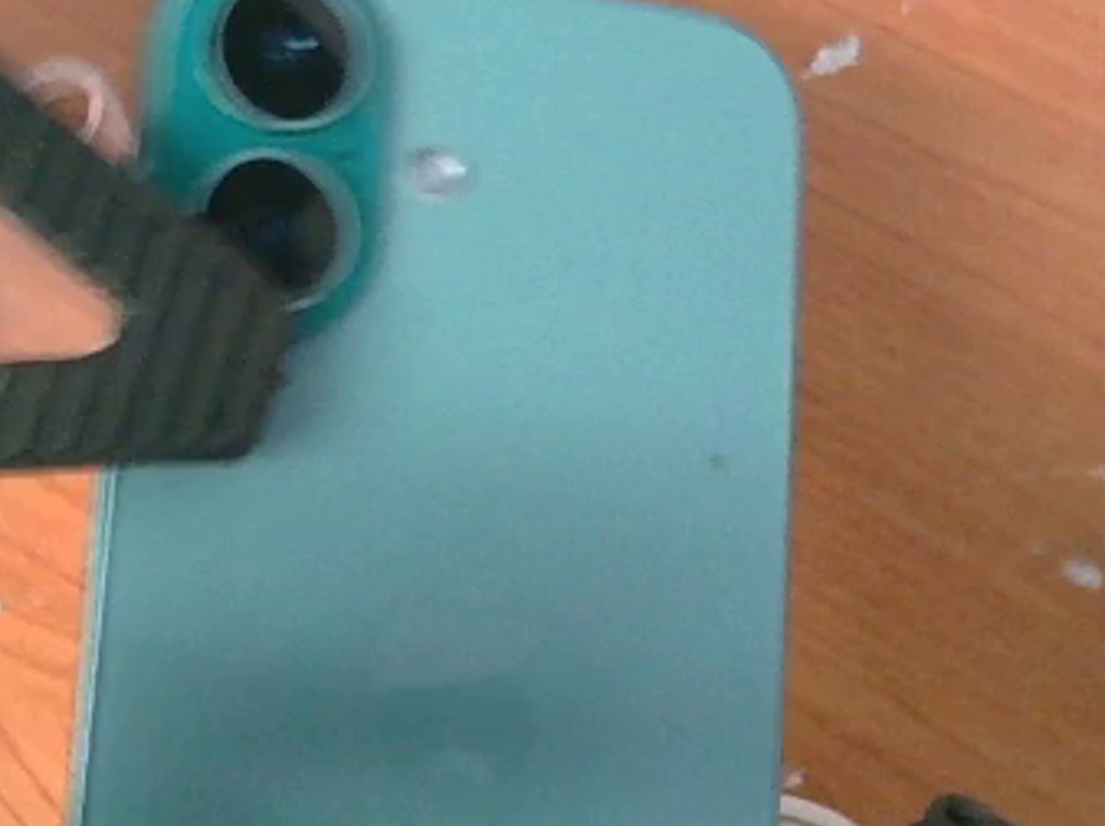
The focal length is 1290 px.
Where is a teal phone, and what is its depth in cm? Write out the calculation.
Position in the image: (424, 699)
Edges: (93, 561), (787, 590)
Size in pixels = √((787 − 93)² + (590 − 561)²) = 695 px
Real size ≈ 6.7 cm
Depth = focal length × real size ÷ size in pixels = 1290 × 6.7 ÷ 695 = 12.4 cm
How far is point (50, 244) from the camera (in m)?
0.109
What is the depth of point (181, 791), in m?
0.112
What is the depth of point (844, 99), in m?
0.252
